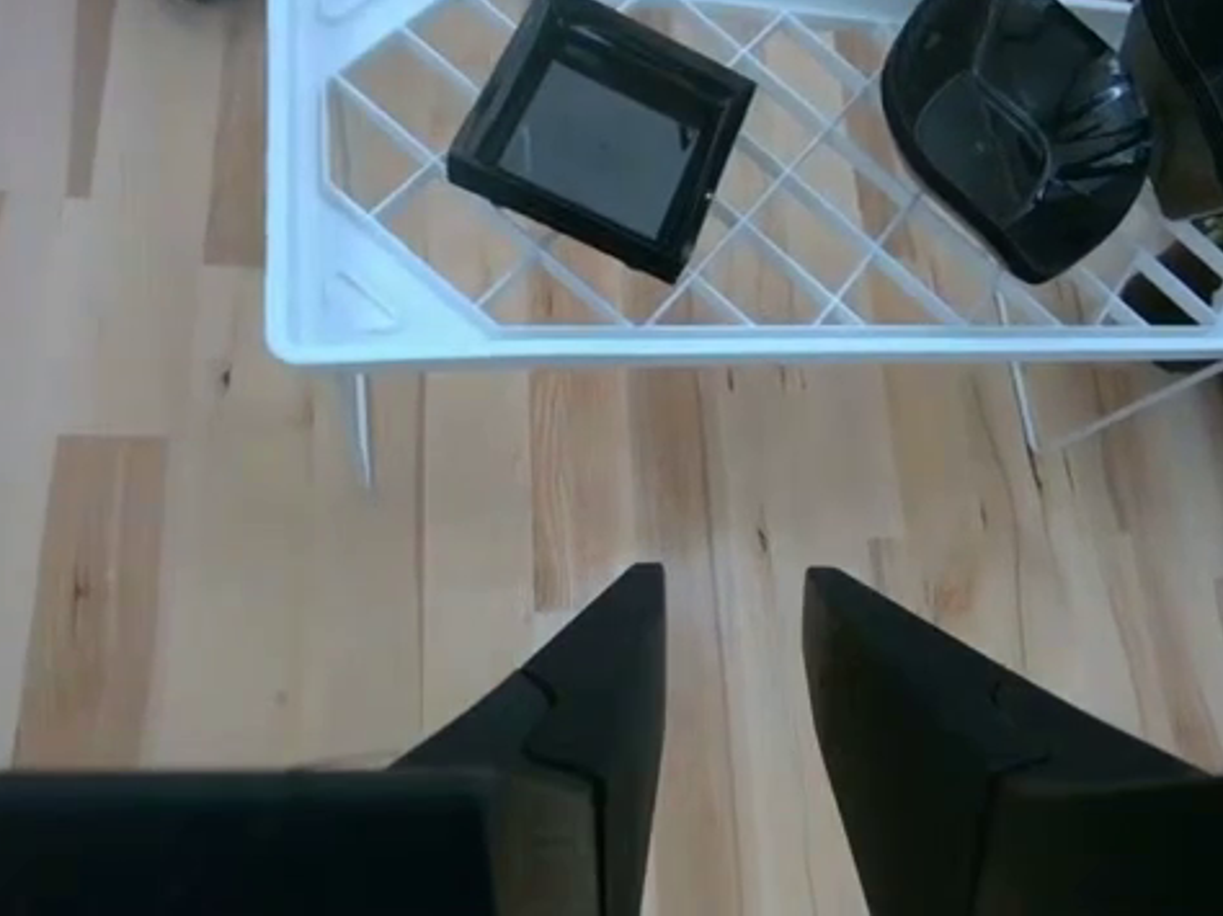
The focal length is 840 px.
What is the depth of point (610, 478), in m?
0.367
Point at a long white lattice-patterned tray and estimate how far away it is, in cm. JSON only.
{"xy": [416, 279], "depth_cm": 20.8}
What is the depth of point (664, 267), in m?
0.219
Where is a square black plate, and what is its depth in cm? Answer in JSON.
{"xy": [599, 127], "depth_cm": 21.5}
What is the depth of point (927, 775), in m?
0.069
